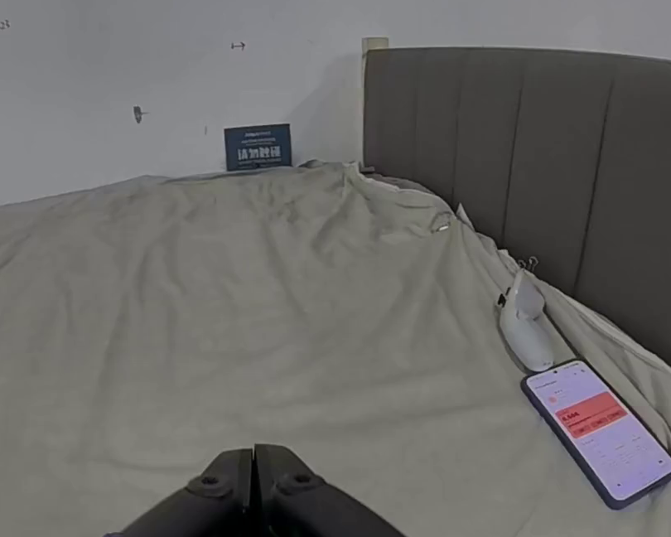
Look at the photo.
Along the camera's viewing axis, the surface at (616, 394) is 39 cm out.
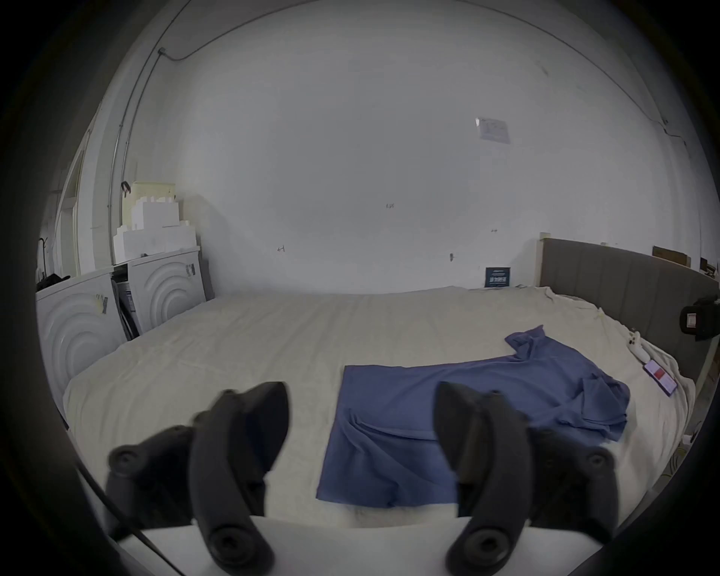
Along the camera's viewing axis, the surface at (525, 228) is 100 cm out.
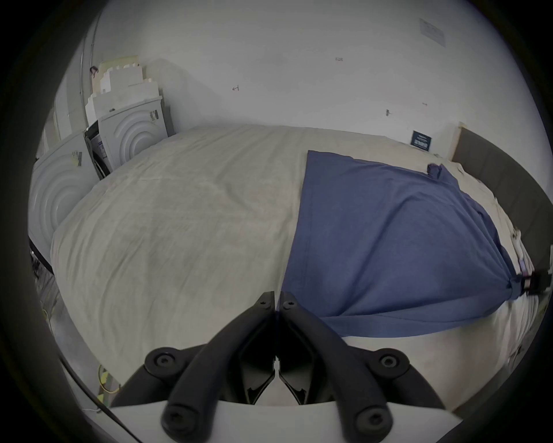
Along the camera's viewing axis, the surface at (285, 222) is 25 cm out.
